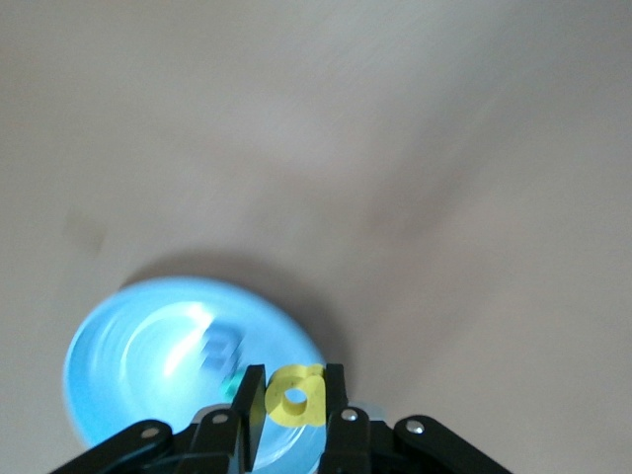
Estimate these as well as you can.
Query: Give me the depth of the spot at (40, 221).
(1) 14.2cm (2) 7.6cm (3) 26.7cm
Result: (3)
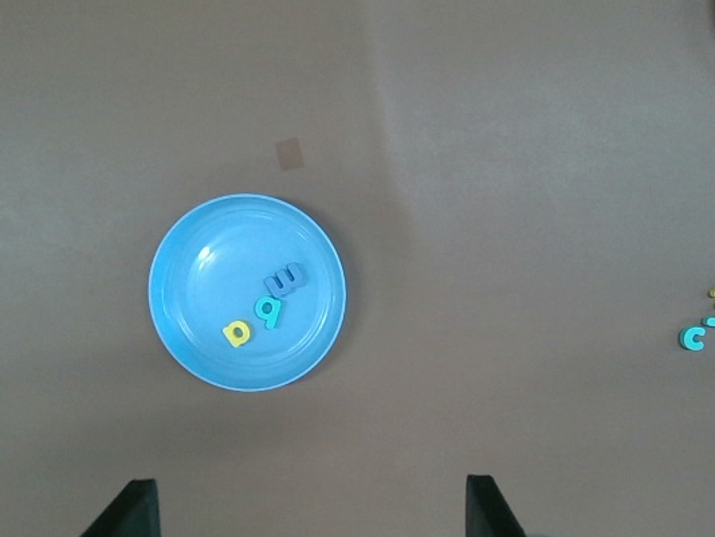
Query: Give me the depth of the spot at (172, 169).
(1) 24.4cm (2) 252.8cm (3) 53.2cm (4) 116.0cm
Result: (3)
